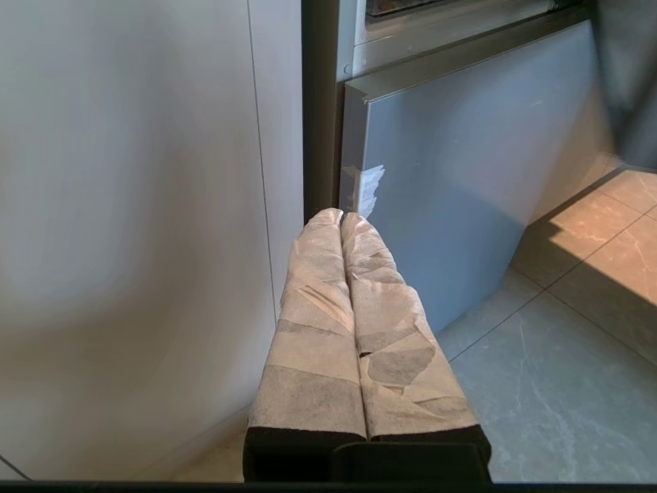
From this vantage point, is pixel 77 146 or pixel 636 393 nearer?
pixel 77 146

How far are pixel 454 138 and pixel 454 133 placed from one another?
0.013m

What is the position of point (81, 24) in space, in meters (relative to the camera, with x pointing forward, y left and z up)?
(0.369, 0.208, 0.187)

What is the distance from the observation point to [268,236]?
69.5 cm

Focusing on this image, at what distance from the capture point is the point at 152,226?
21.30 inches

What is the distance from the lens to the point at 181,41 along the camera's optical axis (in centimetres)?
43.3

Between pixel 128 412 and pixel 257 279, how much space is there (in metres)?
0.308

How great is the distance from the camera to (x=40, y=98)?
0.382 meters

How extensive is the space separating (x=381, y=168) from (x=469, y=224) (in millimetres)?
382

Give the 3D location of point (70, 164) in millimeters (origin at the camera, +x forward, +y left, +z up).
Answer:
(431, 256, 81)

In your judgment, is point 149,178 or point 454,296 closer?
point 149,178

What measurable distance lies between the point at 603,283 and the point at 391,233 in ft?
3.325

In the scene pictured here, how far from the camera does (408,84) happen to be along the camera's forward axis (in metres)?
0.581

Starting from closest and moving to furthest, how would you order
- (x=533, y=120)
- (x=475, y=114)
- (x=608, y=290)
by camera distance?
(x=475, y=114) < (x=533, y=120) < (x=608, y=290)

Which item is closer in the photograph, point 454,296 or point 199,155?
point 199,155

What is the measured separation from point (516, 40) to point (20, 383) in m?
0.847

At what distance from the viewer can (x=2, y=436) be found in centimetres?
58.0

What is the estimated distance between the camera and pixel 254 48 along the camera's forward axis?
0.495 meters

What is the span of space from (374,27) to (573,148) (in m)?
0.960

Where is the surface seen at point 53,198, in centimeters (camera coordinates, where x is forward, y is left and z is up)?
(43.9, 27.9, 4.9)

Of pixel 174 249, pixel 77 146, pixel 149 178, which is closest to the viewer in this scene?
pixel 77 146

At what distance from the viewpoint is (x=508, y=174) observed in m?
0.923

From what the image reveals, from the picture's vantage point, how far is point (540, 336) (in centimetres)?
128.7
